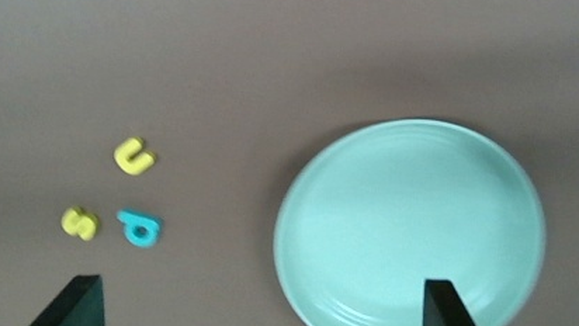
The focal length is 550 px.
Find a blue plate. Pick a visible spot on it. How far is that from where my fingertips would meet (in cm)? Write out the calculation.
Where the fingertips would meet: pixel (268, 291), depth ≈ 16.4 cm
Blue plate: pixel (408, 203), depth ≈ 41.7 cm
Forward = object depth − fingertip depth = 41.7 − 16.4 = 25.3 cm
Right of the fingertips ≈ 9.0 cm
Down from the fingertips ≈ 2.4 cm
Total distance = √(forward² + right² + down²) = √(25.3² + 9.0² + 2.4²) = 27.0 cm
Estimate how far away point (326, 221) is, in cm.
41.8
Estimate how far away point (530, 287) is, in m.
0.41
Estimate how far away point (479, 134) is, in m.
0.41
